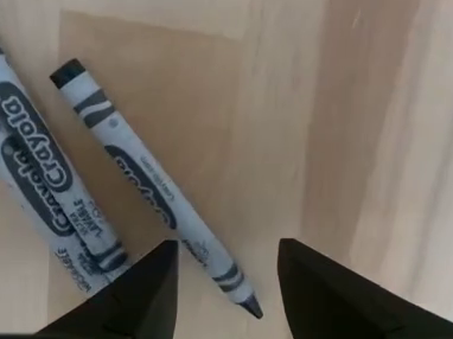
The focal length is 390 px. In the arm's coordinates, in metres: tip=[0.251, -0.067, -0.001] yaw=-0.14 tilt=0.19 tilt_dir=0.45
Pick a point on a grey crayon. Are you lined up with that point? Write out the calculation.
Grey crayon: at (84, 95)
Spot straight below the gripper: (230, 247)
Offset right in the image ≈ -0.038 m
Offset up in the image ≈ 0.043 m
Image right, in the arm's axes = (cos(yaw), sin(yaw)) = (cos(-0.14), sin(-0.14)) = (0.990, -0.140)
Image up, in the arm's axes = (-sin(yaw), cos(yaw)) = (0.140, 0.990)
Move = offset right · image right + offset up · image up = -0.038 · (0.990, -0.140) + 0.043 · (0.140, 0.990) = (-0.032, 0.048) m
New position = tip + move = (0.251, -0.067) + (-0.032, 0.048) = (0.219, -0.019) m
Distance to move = √((-0.032)² + 0.048²) = 0.058 m
Lined up (within 0.02 m)? 0.058 ≥ 0.02, so no
